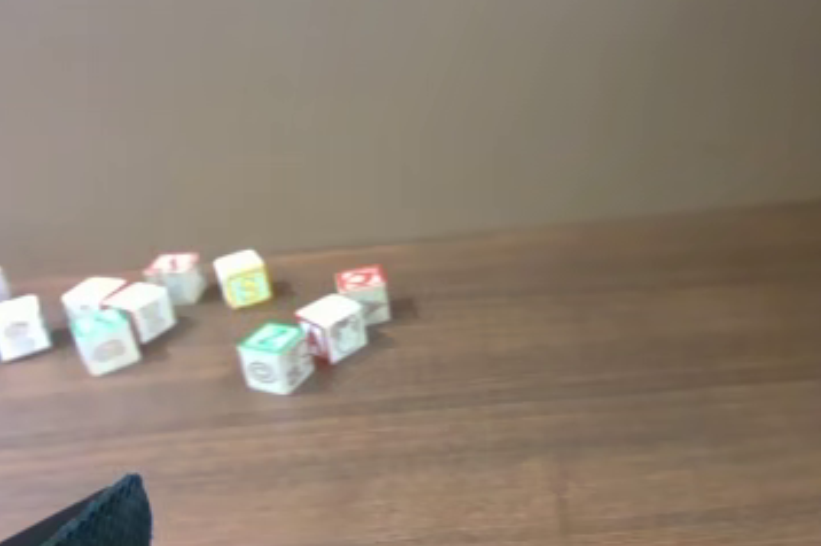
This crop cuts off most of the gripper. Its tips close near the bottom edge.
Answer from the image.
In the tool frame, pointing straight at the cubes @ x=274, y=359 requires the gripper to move down.
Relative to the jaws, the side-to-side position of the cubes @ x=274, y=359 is 14 cm to the left.
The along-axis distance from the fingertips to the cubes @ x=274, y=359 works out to 29 cm.
